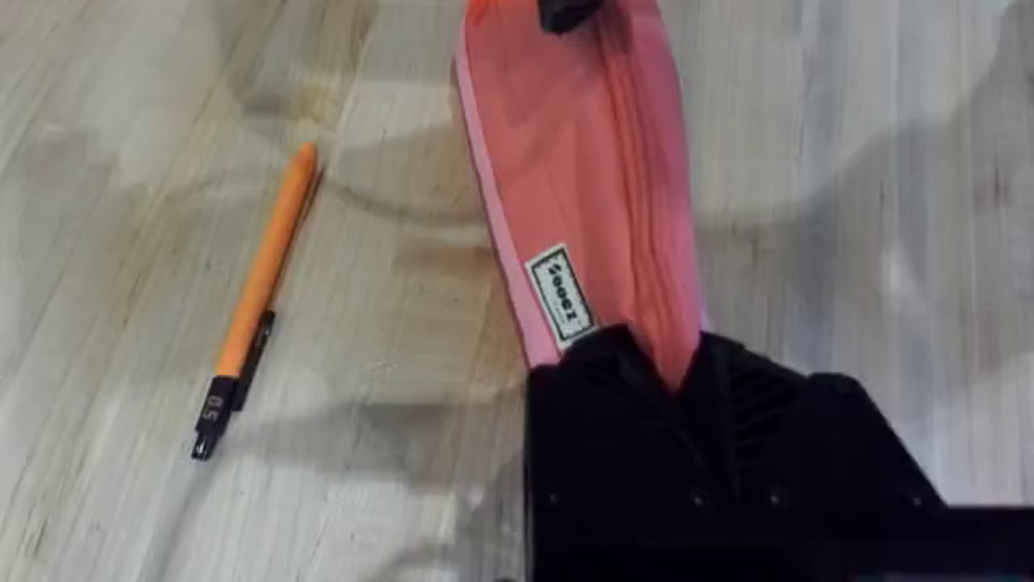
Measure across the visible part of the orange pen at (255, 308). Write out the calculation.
True size ≈ 14.5 cm
Edge pixels: (202, 460), (314, 145)
Apparent size = √((314 - 202)² + (460 - 145)²) = 334 px
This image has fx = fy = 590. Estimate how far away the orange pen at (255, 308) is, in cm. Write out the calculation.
Depth = focal length · true size / apparent size = 590 · 14.5 / 334 = 25.6 cm
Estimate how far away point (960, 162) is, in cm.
30.9
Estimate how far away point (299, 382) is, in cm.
24.8
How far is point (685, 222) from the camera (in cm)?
19.9
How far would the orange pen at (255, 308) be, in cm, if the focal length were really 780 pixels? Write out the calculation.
Depth = focal length · true size / apparent size = 780 · 14.5 / 334 = 33.9 cm
